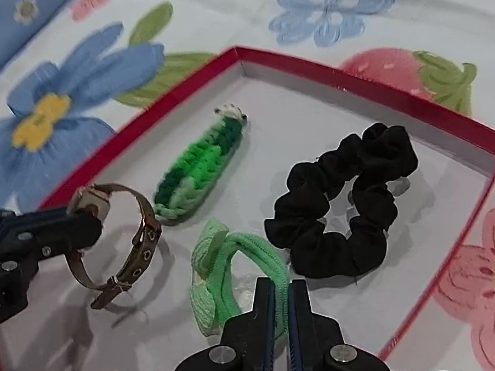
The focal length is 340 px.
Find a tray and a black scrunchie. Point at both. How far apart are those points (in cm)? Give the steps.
Tray: pixel (45, 357), depth ~ 15.4 cm
Black scrunchie: pixel (380, 157), depth ~ 15.0 cm
Offset in the image plane ~ 22.1 cm
Depth offset = 15.4 - 15.0 = 0.4 cm
Straight-line distance = sqrt(offset in the image plane**2 + depth offset**2) = sqrt(22.1**2 + 0.4**2) = 22.1 cm
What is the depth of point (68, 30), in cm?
36.9
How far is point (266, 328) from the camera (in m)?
0.09
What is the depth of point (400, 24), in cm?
22.7
